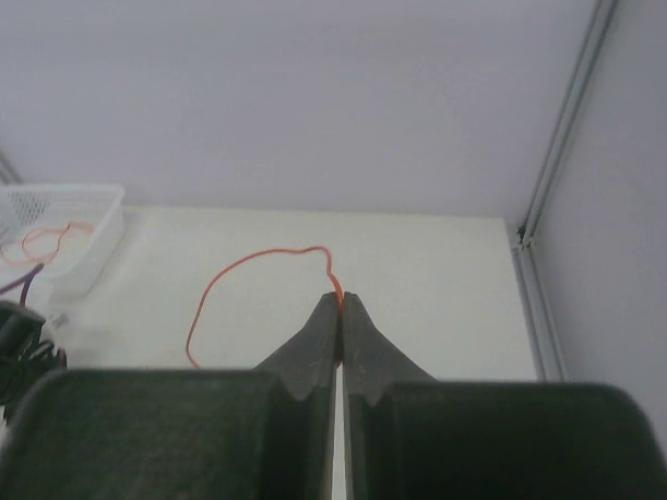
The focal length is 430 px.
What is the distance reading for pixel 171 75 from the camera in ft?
2.589

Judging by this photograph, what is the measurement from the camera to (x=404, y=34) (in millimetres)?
688

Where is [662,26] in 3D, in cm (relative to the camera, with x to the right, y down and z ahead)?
(40.1, -27.2, 50.6)

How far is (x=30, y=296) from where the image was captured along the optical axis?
2.411 ft

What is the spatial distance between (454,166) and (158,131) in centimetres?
61.6

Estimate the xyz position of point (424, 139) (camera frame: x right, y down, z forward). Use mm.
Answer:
(177, -218, 823)

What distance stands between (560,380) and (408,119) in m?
0.535

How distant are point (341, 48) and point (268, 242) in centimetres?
42.0

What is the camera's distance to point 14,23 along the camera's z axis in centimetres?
75.6

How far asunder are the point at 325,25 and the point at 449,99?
25.1cm

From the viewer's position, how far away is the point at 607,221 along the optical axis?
62.1 cm

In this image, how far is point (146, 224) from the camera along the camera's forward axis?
990mm

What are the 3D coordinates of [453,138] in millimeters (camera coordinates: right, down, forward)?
(233, -218, 814)

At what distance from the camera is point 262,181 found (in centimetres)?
94.8

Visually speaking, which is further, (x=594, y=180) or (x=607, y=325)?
(x=594, y=180)

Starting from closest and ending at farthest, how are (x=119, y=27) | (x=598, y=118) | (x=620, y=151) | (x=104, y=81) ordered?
1. (x=620, y=151)
2. (x=598, y=118)
3. (x=119, y=27)
4. (x=104, y=81)

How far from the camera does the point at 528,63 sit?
2.286 feet

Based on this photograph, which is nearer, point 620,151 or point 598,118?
point 620,151

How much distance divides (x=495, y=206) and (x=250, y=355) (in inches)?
23.67

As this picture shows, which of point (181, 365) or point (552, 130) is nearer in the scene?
point (181, 365)

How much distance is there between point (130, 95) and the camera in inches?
32.69

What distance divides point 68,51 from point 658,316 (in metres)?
1.023

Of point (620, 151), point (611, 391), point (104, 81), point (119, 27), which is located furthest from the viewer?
point (104, 81)
